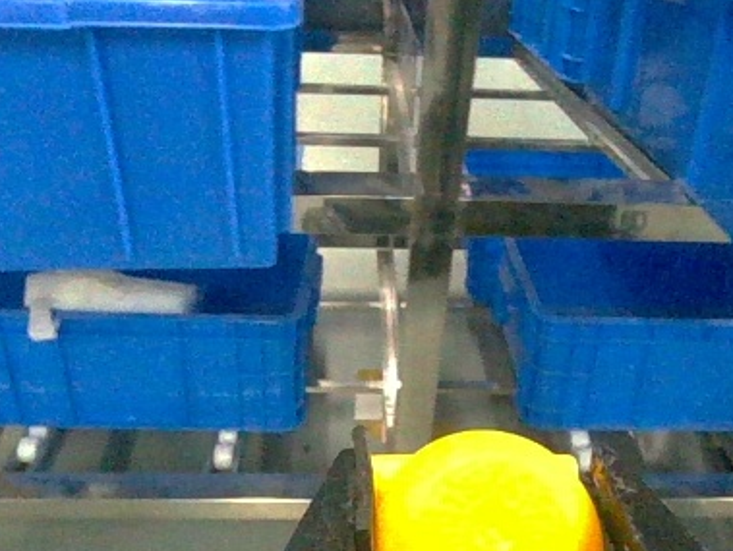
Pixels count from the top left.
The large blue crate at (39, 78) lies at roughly 42.7 centimeters from the camera.
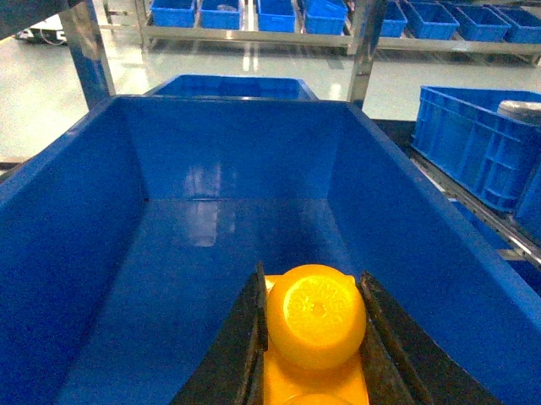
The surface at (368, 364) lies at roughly 8.6 centimeters from the camera.
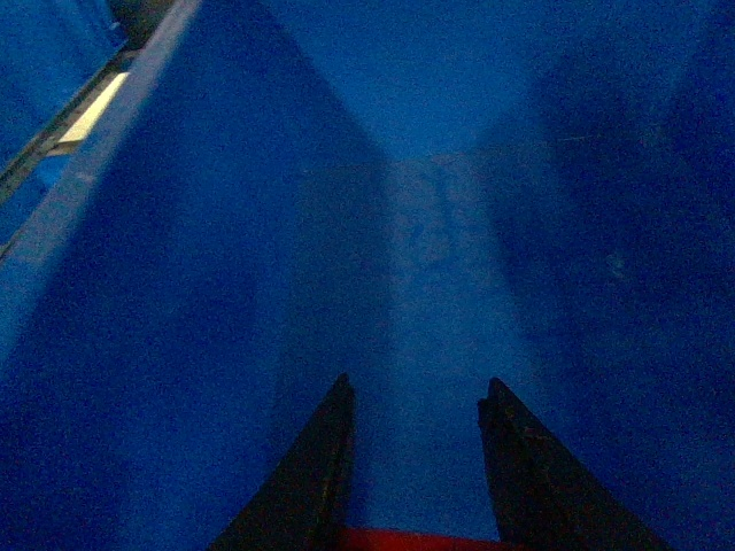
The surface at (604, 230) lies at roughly 32.1 centimeters from the camera.
